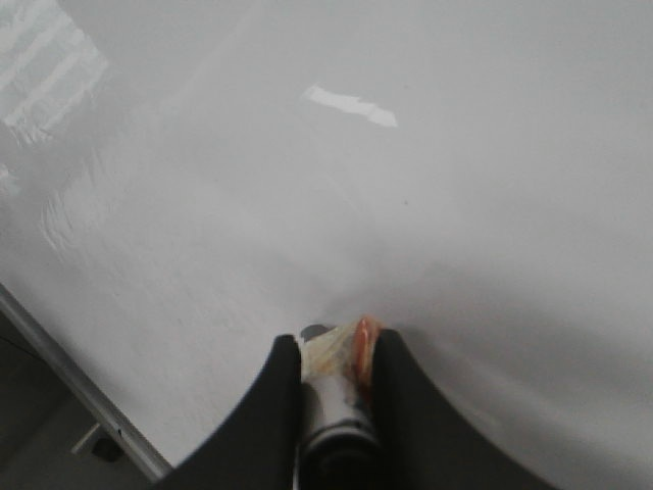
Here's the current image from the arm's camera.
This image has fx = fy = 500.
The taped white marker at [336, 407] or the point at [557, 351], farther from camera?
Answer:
point at [557, 351]
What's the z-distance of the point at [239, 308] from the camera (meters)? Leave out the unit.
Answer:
0.209
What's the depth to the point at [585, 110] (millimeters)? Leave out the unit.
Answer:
141
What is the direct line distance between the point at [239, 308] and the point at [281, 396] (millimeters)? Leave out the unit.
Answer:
127
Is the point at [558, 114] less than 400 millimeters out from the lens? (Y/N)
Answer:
Y
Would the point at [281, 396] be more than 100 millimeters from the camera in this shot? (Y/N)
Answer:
N
